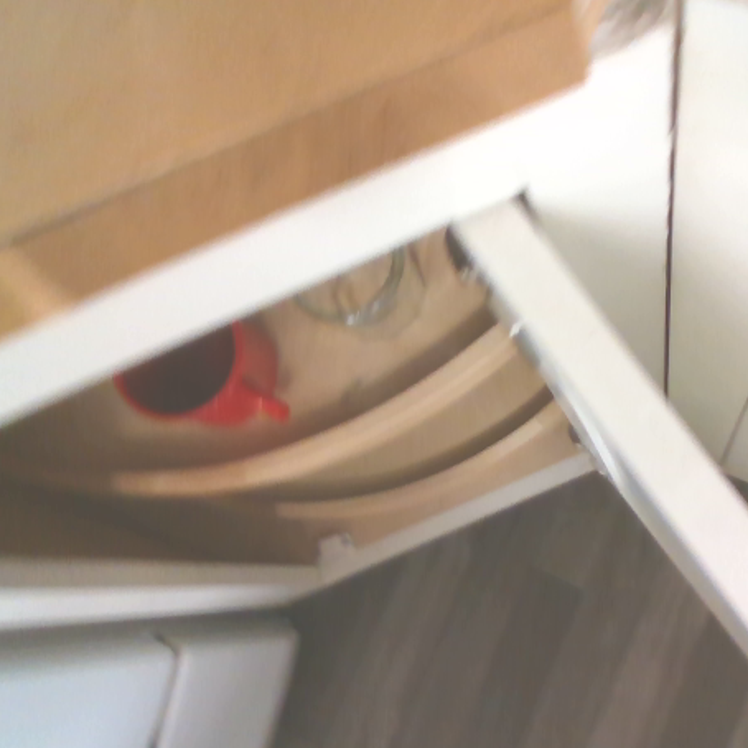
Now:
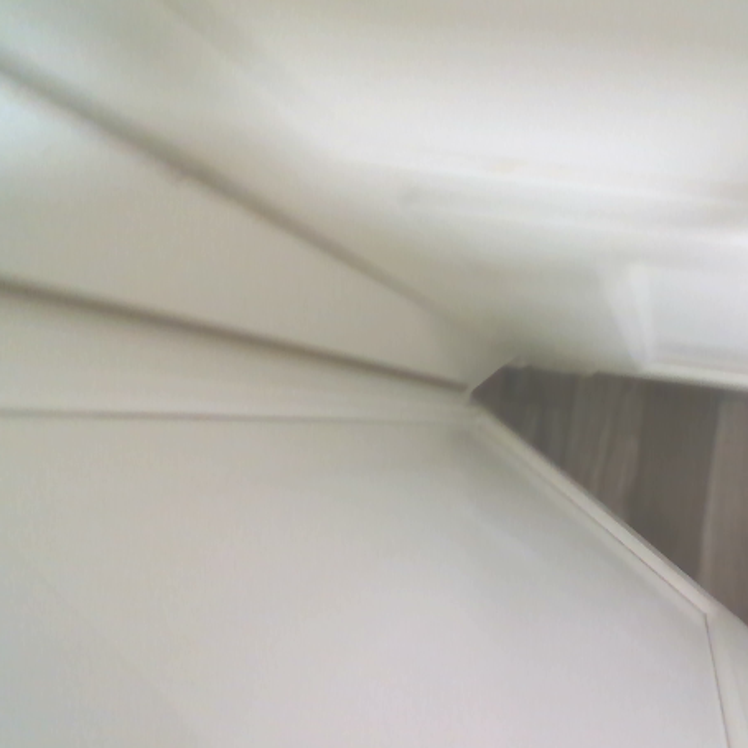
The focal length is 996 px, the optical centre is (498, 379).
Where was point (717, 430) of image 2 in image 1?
out of view
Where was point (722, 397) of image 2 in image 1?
out of view
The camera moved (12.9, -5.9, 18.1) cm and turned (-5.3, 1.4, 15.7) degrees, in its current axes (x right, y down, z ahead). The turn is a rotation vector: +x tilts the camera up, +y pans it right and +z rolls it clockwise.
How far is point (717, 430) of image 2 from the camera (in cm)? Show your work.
Same point in image 1: out of view, so can't triangulate
Depth by eye ~ 95.1 cm
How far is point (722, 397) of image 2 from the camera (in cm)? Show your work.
Same point in image 1: out of view, so can't triangulate
Depth by eye ~ 95.1 cm
